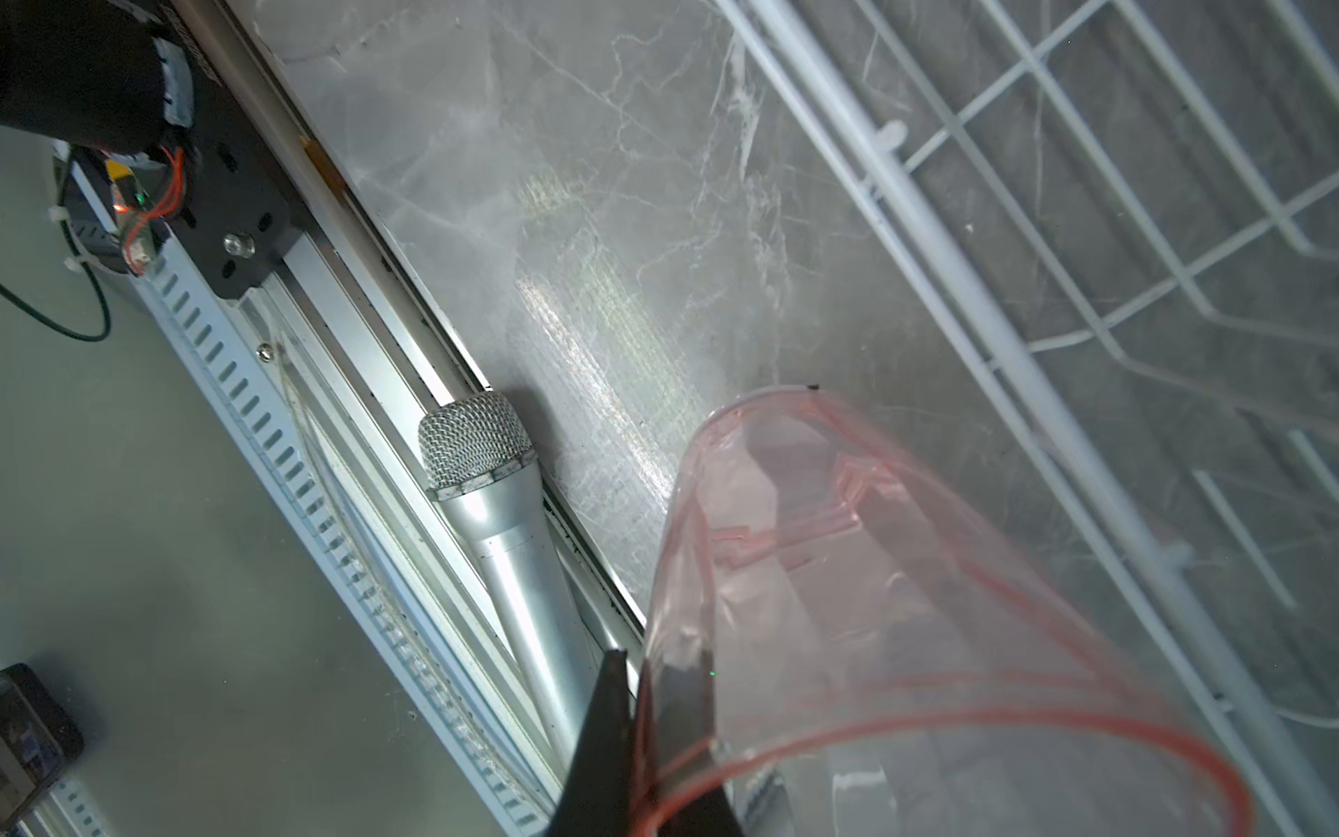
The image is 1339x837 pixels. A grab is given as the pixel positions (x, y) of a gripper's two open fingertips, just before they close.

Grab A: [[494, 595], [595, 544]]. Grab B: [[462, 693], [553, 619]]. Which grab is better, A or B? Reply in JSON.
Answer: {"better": "A", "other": "finger_hits_object"}

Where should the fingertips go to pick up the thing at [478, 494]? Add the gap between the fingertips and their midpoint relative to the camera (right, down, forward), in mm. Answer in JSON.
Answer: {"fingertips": [[455, 548], [600, 500]], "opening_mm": 82, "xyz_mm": [-62, 53, 223]}

